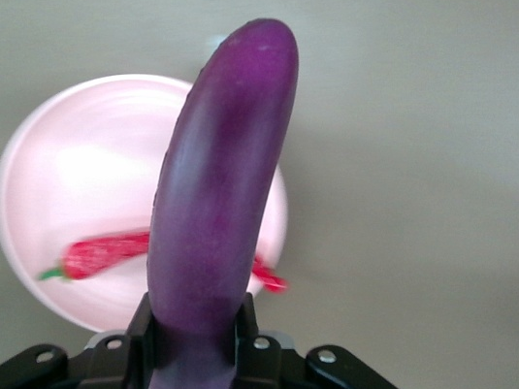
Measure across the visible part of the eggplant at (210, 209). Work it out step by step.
Actual size ~ 3.4 cm
Endpoints: (156, 197), (260, 220)
Size in pixels = sqrt((260 - 156)**2 + (220 - 197)**2) = 107 px
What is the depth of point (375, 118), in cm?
28.0
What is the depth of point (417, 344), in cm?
33.8
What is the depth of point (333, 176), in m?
0.291
